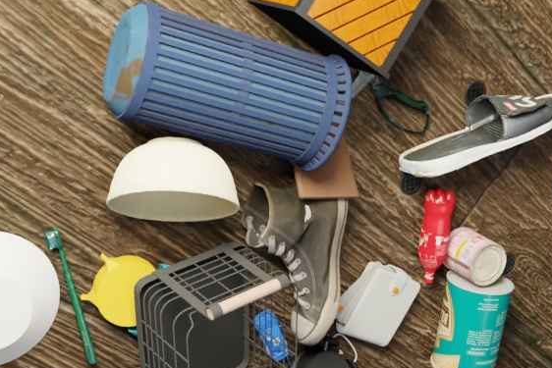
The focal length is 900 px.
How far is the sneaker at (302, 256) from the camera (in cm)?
117.5
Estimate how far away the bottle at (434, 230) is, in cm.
130.4
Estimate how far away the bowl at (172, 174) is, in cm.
103.8
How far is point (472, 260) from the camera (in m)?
1.29
